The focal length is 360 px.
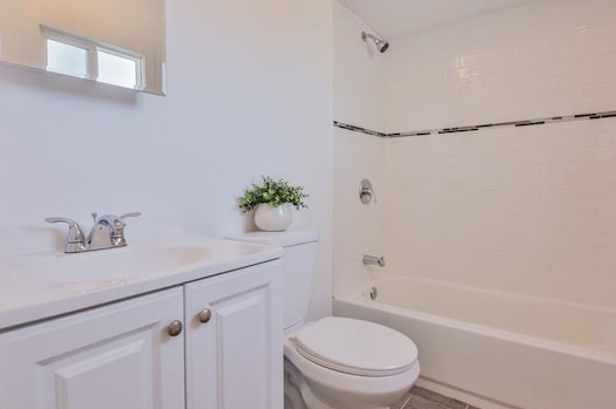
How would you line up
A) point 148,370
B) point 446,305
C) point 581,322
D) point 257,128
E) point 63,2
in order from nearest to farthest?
point 148,370 < point 63,2 < point 257,128 < point 581,322 < point 446,305

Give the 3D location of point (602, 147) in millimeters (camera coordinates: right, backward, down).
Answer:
(1652, -2041, -324)

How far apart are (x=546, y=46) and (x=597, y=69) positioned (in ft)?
1.01

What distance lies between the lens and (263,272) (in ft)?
3.29

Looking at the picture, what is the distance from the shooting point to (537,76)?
2196 mm

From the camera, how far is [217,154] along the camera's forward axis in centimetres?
146

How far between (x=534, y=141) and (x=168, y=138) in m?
2.12

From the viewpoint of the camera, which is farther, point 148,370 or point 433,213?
point 433,213

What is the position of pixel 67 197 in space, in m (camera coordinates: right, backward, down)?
(-0.72, -1.04, -0.02)

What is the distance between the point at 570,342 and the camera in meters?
2.06

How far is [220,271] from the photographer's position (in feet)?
2.88

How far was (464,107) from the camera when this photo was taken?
8.01ft

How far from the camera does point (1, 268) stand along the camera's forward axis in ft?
2.67

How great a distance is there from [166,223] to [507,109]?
217 cm

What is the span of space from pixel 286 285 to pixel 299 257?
0.43ft

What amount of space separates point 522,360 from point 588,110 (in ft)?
4.79

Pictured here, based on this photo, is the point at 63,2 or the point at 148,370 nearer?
the point at 148,370

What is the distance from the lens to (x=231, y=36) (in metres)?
1.51

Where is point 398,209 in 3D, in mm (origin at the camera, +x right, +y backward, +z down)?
(687, -2737, 34)

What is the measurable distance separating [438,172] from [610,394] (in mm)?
1502

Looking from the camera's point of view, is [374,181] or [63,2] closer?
[63,2]

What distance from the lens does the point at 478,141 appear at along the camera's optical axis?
2400mm

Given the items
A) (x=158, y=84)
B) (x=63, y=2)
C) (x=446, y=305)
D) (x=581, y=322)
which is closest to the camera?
(x=63, y=2)
